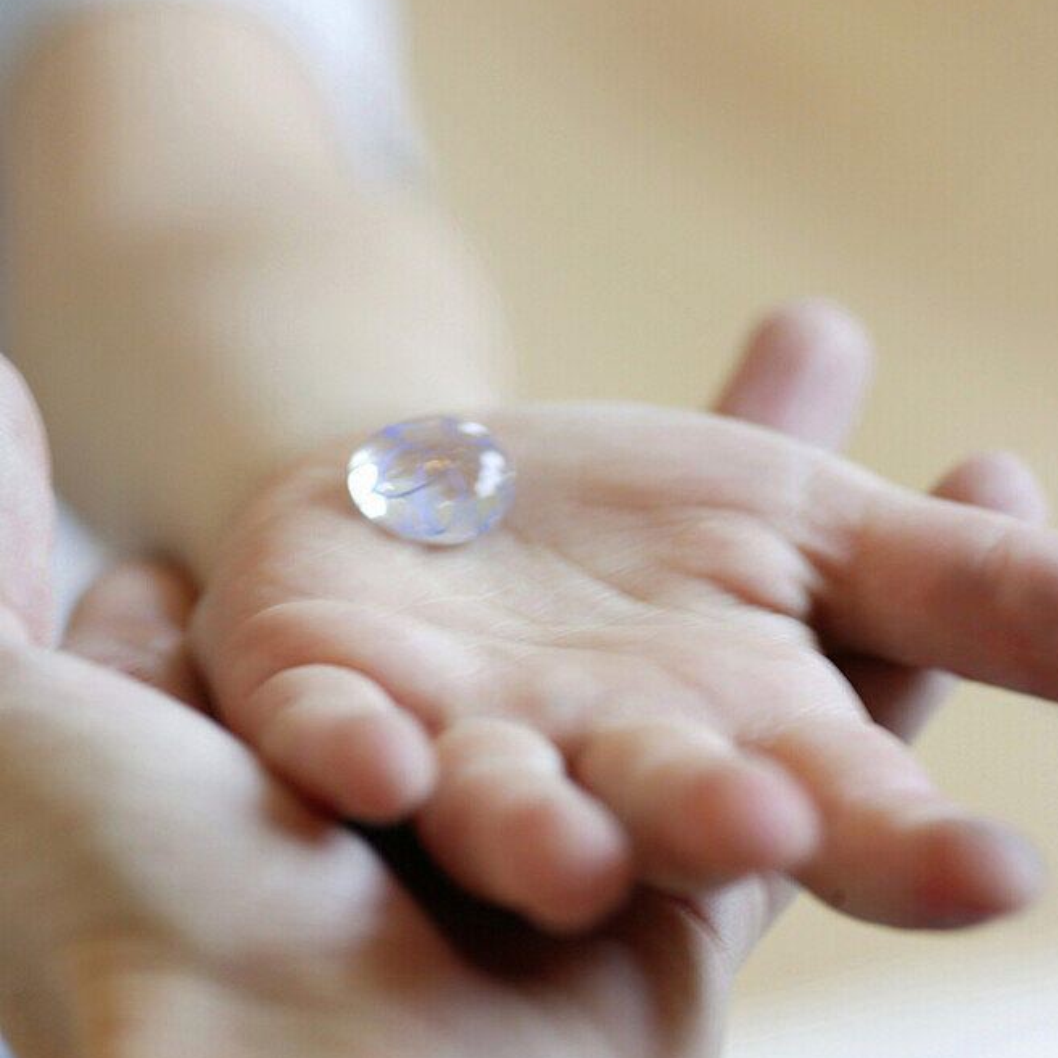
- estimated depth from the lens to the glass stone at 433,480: 27.1 centimeters.
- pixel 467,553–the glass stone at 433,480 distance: 0.9 centimeters.
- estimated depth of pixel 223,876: 20.9 centimeters.
